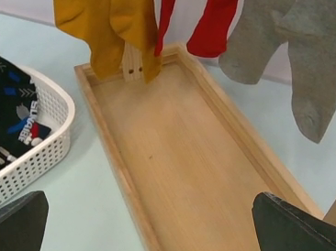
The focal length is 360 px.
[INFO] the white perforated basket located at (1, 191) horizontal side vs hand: left
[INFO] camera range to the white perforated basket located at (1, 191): 529 millimetres
